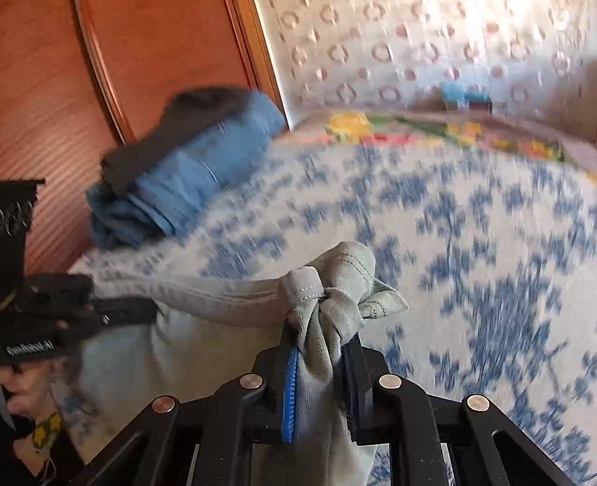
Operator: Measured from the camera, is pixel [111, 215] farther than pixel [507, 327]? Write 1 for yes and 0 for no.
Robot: 1
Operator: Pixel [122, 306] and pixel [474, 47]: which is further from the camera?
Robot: Pixel [474, 47]
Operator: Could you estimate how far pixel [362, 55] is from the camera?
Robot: 169.8cm
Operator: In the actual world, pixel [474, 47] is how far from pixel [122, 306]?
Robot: 208.6cm
